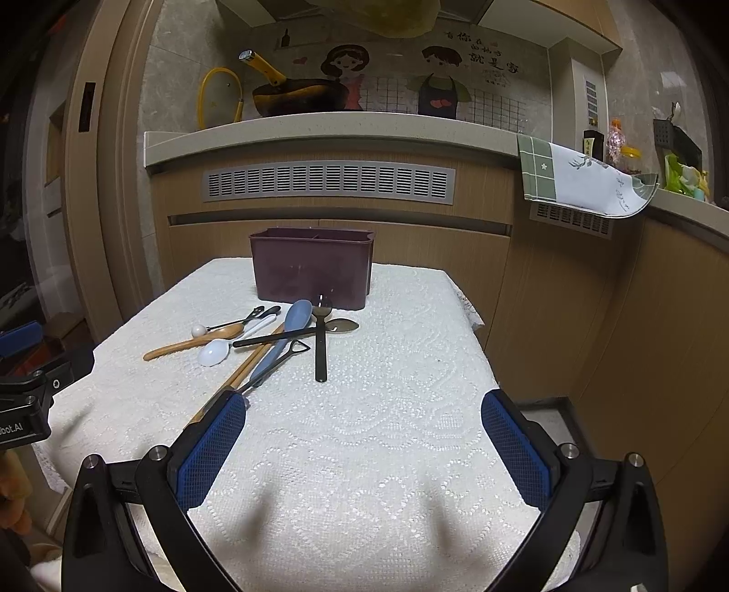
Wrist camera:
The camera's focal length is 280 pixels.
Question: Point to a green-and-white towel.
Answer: (579, 178)

